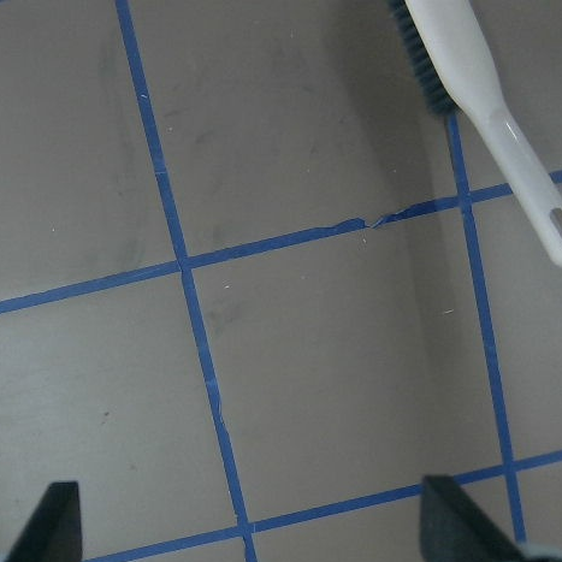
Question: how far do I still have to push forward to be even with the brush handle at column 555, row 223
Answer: The brush handle at column 555, row 223: 23cm.

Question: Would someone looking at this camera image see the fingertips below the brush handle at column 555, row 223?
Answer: Yes.

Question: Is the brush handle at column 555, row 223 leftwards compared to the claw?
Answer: No.

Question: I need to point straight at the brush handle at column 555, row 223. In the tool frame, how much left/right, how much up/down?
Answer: Move the gripper 23cm right and 8cm up.

